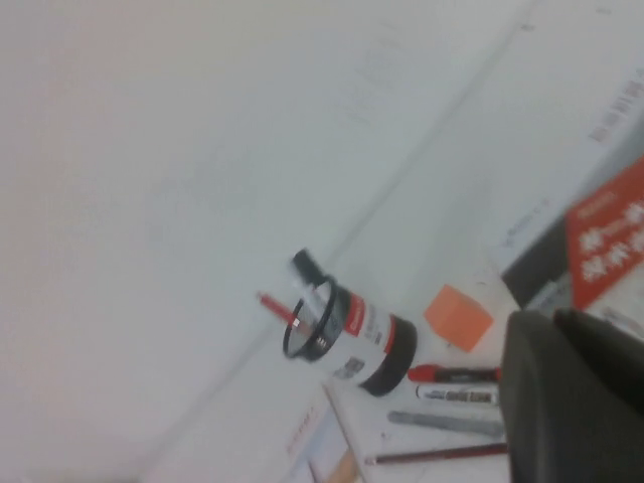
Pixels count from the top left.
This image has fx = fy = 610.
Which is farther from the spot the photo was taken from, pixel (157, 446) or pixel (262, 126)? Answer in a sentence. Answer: Pixel (157, 446) is more distant.
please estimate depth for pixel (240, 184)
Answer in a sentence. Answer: Pixel (240, 184) sits about 819 mm away.
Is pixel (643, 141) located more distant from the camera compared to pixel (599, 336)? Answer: yes
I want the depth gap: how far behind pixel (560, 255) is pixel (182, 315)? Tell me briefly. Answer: By about 490 mm.
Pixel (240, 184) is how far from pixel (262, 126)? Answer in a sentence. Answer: The distance is about 89 mm.
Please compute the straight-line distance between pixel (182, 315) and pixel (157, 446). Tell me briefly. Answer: Just about 286 mm.
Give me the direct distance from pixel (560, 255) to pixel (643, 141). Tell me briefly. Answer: Roughly 95 mm.
